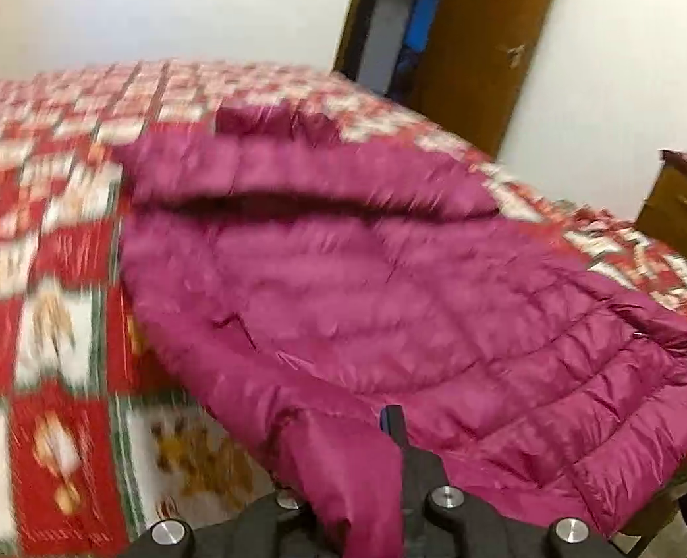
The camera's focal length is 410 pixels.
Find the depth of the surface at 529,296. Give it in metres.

0.344 metres

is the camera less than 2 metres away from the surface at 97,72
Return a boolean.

True

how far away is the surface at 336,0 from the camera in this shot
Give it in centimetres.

212.1 centimetres

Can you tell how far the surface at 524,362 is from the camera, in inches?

10.0 inches

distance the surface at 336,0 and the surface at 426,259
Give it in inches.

97.6 inches

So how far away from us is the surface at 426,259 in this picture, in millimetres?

364 millimetres

